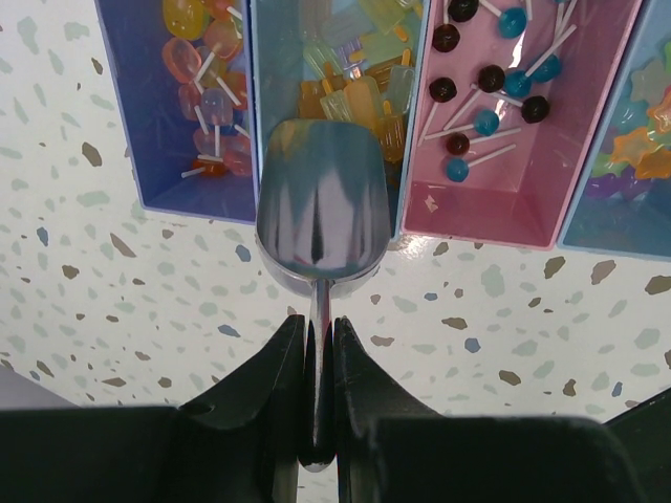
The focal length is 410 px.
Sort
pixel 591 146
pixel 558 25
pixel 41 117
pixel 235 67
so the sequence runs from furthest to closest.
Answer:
1. pixel 41 117
2. pixel 235 67
3. pixel 558 25
4. pixel 591 146

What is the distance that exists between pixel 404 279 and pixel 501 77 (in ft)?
0.49

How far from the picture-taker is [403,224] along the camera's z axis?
0.668 ft

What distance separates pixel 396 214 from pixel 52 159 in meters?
0.28

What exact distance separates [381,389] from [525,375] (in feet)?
0.95

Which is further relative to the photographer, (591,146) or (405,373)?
(405,373)

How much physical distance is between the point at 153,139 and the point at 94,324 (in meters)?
0.26

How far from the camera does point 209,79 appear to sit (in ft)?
0.80

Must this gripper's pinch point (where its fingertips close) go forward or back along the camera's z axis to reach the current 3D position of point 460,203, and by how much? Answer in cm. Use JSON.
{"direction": "forward", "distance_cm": 8.2}

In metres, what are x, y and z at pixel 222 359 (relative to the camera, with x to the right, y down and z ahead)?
(-0.116, 0.102, 0.395)

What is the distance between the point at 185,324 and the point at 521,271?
293 mm

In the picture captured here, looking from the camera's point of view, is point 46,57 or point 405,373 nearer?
point 46,57

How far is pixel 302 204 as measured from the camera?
0.441 ft

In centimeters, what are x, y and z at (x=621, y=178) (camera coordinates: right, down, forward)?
(15.9, -4.3, 23.1)

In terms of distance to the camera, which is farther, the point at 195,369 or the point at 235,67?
the point at 195,369

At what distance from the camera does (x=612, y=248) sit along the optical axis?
184 mm

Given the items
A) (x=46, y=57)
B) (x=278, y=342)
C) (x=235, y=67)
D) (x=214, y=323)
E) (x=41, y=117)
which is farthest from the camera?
(x=214, y=323)

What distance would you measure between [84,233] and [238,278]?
14.1cm

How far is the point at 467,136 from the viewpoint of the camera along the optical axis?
0.23 meters

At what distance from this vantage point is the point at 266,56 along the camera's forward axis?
7.53 inches

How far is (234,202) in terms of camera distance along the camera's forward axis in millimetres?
243

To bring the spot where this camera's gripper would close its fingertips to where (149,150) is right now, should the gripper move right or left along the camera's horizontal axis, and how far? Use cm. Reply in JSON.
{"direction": "left", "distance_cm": 10.0}

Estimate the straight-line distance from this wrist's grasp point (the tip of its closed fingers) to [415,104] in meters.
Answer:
0.10

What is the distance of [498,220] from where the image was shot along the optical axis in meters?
0.21

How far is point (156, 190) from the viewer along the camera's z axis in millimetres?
238

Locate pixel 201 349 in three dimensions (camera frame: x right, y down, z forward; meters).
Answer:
(-0.135, 0.091, 0.393)

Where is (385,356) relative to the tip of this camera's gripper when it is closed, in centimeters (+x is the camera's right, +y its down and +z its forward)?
(4.5, 6.3, 20.2)
